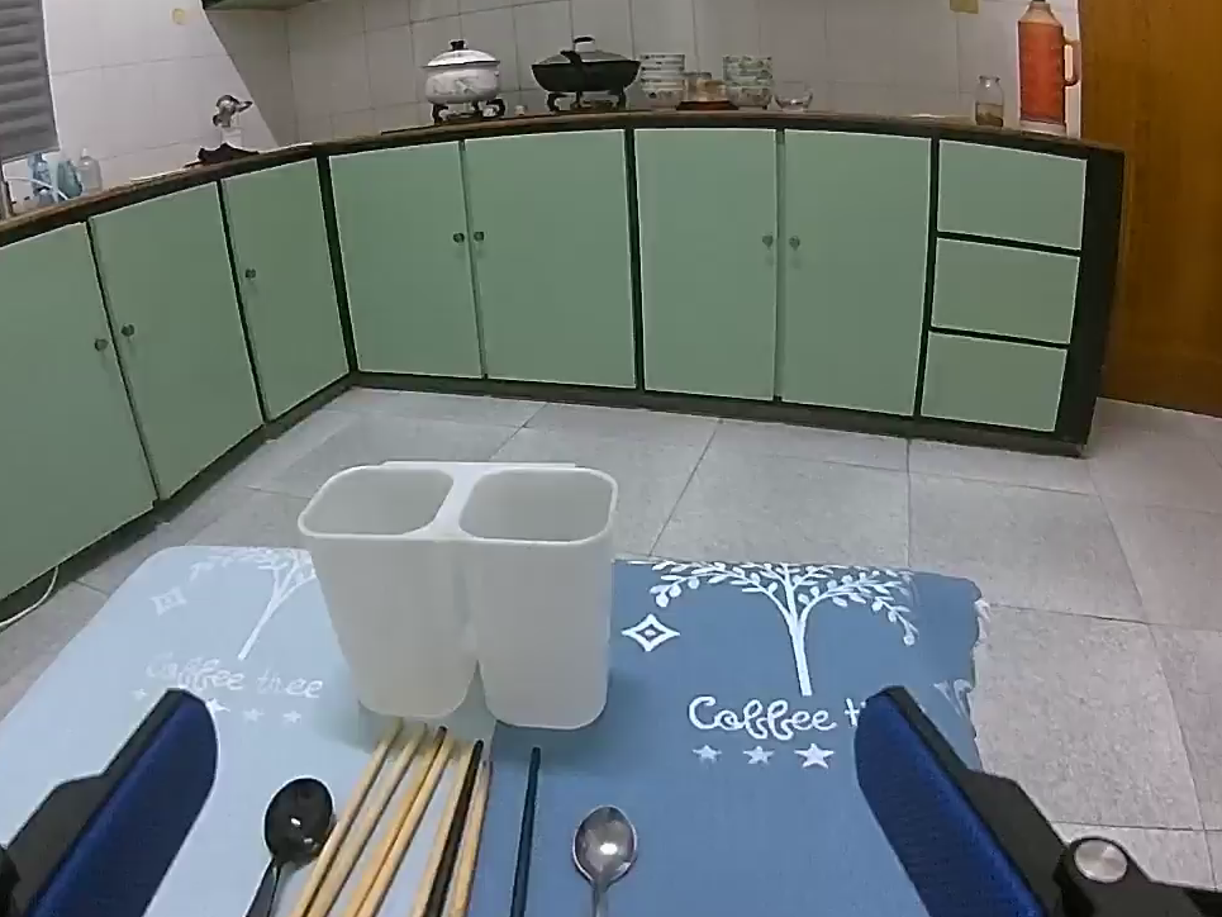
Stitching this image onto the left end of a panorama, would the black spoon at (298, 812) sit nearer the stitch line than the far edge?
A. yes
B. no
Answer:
B.
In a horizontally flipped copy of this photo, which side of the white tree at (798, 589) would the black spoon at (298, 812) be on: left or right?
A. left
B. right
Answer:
B.
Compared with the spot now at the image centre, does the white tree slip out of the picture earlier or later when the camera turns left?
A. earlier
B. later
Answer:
A.
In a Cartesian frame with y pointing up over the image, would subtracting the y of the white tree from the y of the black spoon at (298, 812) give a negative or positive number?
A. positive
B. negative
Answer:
B.
